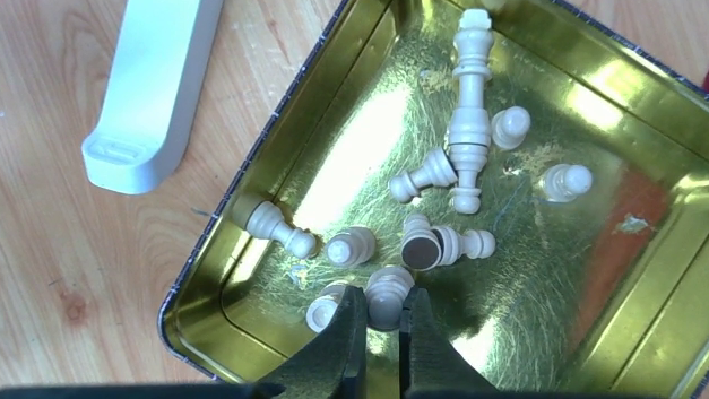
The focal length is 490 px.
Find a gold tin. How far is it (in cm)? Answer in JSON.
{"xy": [606, 305], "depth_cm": 21.2}
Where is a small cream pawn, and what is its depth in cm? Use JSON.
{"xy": [565, 181], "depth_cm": 18.5}
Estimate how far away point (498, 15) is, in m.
0.189
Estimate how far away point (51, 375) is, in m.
0.225
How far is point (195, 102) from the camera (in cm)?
21.2
